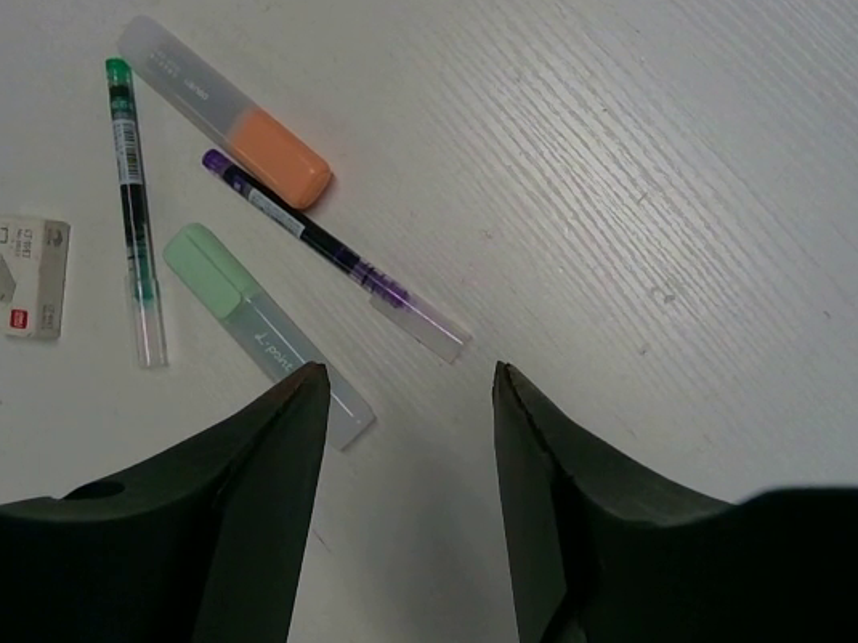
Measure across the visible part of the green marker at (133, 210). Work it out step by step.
Actual size ≈ 14.2 cm
Edges: (115, 58), (153, 365)
Apparent size = √((153 − 115)² + (365 − 58)²) = 309 px
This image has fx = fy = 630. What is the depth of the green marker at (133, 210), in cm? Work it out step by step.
Depth = focal length × actual size / apparent size = 630 × 14.2 / 309 = 29.0 cm
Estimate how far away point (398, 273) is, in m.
0.27
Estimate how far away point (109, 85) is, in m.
0.28
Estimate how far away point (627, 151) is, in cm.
24.9
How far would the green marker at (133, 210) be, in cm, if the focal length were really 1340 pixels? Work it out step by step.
Depth = focal length × actual size / apparent size = 1340 × 14.2 / 309 = 61.6 cm
